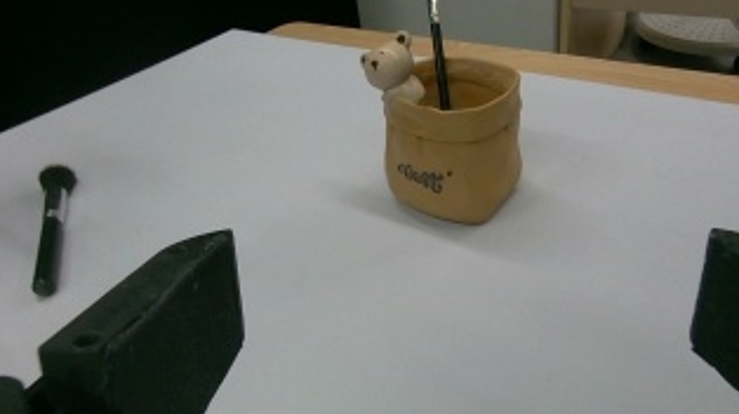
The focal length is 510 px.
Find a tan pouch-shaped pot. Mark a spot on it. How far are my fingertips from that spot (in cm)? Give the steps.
Where the fingertips would meet: at (460, 248), depth ≈ 11.2 cm
Tan pouch-shaped pot: at (453, 156), depth ≈ 27.6 cm
Forward = object depth - fingertip depth = 27.6 - 11.2 = 16.4 cm
Right of the fingertips ≈ 0.9 cm
Down from the fingertips ≈ -4.0 cm
Distance = sqrt(forward^2 + right^2 + down^2) = sqrt(16.4^2 + 0.9^2 + (-4.0)^2) = 16.9 cm
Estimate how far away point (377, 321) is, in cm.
25.8
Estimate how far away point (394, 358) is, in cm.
23.9
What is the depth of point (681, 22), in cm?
177.6
